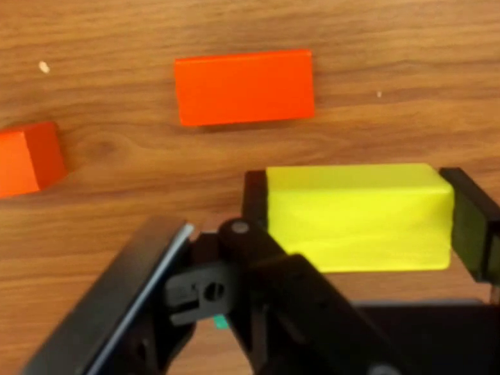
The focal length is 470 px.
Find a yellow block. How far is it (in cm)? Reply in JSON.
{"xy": [361, 218], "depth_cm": 15.0}
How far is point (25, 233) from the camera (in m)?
0.25
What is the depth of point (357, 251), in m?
0.15
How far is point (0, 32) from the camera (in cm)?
22.8
